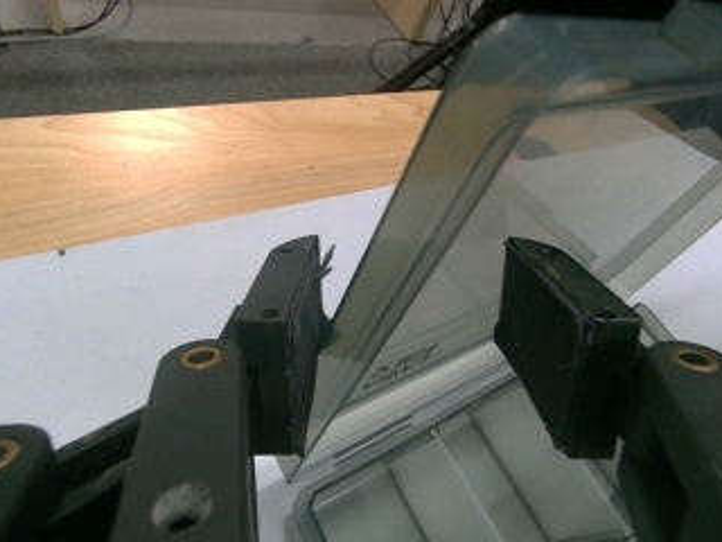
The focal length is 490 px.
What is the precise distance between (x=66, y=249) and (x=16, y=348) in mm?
45

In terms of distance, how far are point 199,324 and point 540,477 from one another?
151mm

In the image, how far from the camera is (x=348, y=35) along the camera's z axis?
1.653m

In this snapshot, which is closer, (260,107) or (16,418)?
(16,418)

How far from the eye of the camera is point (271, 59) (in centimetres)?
143.8

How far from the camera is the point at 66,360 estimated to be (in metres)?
0.177

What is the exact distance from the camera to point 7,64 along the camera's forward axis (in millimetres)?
1117

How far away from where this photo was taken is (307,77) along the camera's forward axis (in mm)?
1449

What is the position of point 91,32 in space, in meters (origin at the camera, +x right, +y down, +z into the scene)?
(-0.695, -0.614, 1.256)

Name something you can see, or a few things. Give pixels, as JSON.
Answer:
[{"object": "lid", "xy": [583, 145]}]

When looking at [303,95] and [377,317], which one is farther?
[303,95]

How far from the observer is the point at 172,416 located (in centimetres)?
6.1

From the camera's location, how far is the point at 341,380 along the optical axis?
108mm

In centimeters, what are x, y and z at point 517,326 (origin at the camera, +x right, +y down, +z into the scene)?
(2.9, 1.0, 8.9)

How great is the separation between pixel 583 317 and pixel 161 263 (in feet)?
0.601

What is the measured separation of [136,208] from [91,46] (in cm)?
126.0

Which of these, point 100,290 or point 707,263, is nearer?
point 100,290

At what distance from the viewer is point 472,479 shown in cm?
20.5
